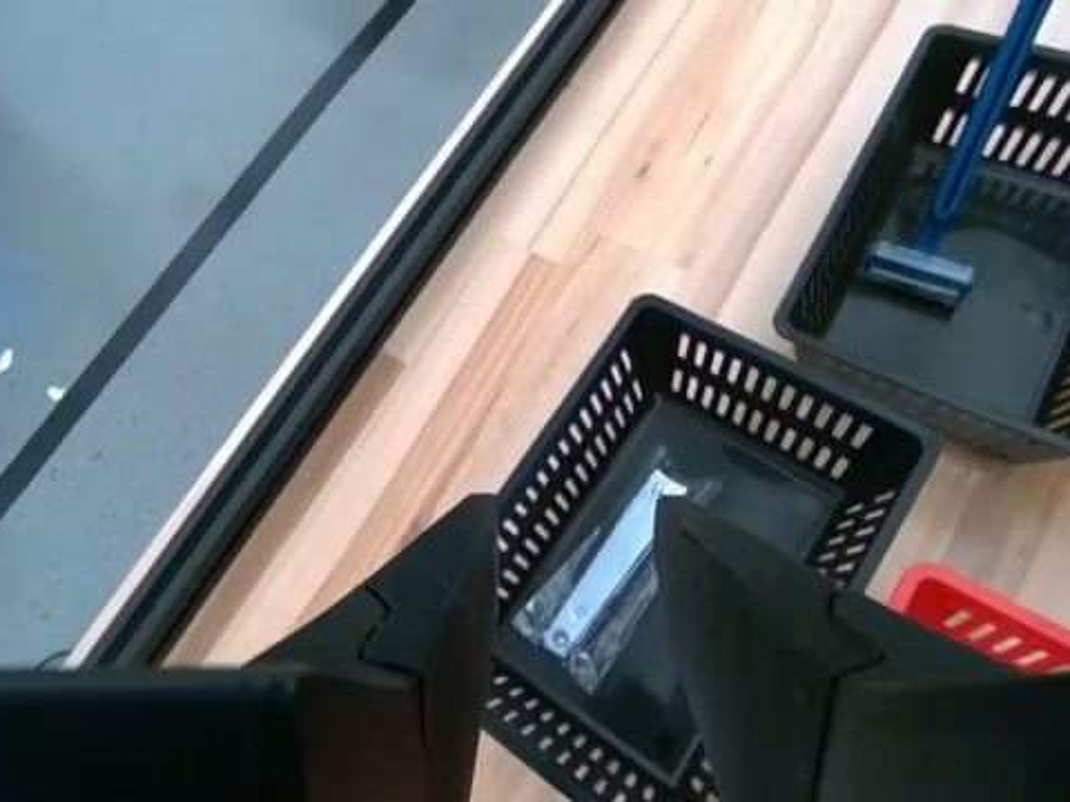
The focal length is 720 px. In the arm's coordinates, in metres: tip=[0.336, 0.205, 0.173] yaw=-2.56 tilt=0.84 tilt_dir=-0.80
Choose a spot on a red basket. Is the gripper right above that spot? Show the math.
Red basket: pixel (937, 598)
Going straight down, the gripper lands at: (645, 678)
Gap right in the picture ~ 0.091 m
Gap up in the picture ~ 0.014 m
Picture right, in the arm's axes = (cos(yaw), sin(yaw)) = (cos(-2.56), sin(-2.56)) = (-0.836, -0.549)
Picture up, in the arm's axes = (-sin(yaw), cos(yaw)) = (0.549, -0.836)
Move = gap right * picture right + gap up * picture up = 0.091 * (-0.836, -0.549) + 0.014 * (0.549, -0.836) = (-0.068, -0.062) m
Target = tip + move = (0.336, 0.205) + (-0.068, -0.062) = (0.268, 0.143) m
Length of the move = sqrt((-0.068)**2 + (-0.062)**2) = 0.092 m
Lined up (within 0.02 m)? 0.092 >= 0.02, so no
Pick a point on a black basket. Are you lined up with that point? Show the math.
Black basket: pixel (1030, 370)
Going straight down, the gripper lands at: (645, 678)
Gap right in the picture ~ 0.160 m
Gap up in the picture ~ 0.109 m
Picture right, in the arm's axes = (cos(yaw), sin(yaw)) = (cos(-2.56), sin(-2.56)) = (-0.836, -0.549)
Picture up, in the arm's axes = (-sin(yaw), cos(yaw)) = (0.549, -0.836)
Move = gap right * picture right + gap up * picture up = 0.160 * (-0.836, -0.549) + 0.109 * (0.549, -0.836) = (-0.074, -0.179) m
Target = tip + move = (0.336, 0.205) + (-0.074, -0.179) = (0.262, 0.026) m
Length of the move = sqrt((-0.074)**2 + (-0.179)**2) = 0.194 m
Lined up (within 0.02 m)? 0.194 >= 0.02, so no
